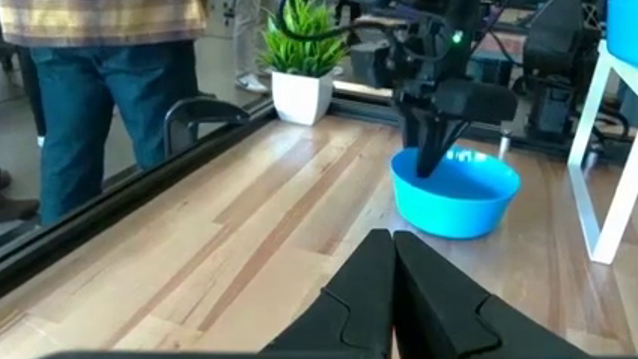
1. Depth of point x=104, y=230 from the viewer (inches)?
16.4 in.
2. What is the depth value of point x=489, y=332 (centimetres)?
6.2 cm.
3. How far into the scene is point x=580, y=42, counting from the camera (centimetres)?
55.2 cm.
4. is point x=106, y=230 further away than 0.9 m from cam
No.
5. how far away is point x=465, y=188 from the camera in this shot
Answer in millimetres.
480 mm.
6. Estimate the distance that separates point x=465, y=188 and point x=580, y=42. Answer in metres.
0.247 m.
